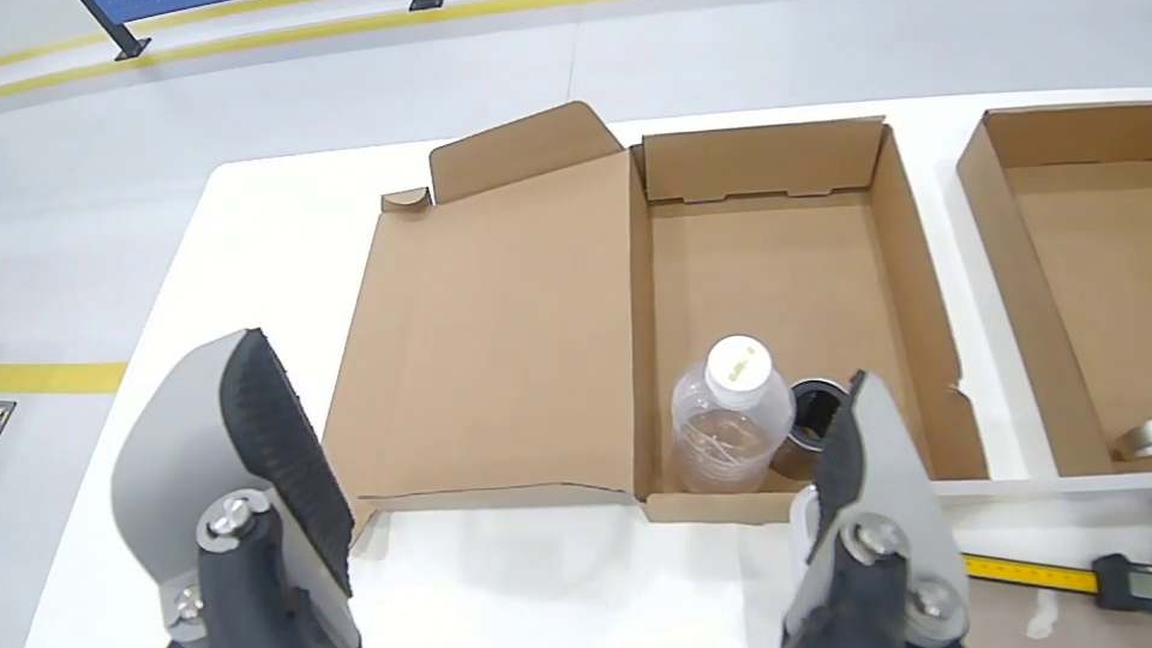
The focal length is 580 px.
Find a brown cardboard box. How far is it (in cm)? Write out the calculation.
Position in the image: (537, 303)
Edges: (358, 307), (946, 318)
Span in pixels = sqrt((946 - 358)^2 + (318 - 307)^2) = 588 px
Physical span ≈ 49.1 cm
Depth = focal length * physical span / span in pixels = 580 * 49.1 / 588 = 48.4 cm
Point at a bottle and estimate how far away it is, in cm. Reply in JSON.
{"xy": [735, 408], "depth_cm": 28.3}
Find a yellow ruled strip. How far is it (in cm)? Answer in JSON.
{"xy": [1001, 575], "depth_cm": 36.2}
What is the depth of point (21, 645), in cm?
122.8
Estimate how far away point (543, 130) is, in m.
0.505
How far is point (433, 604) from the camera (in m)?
0.423
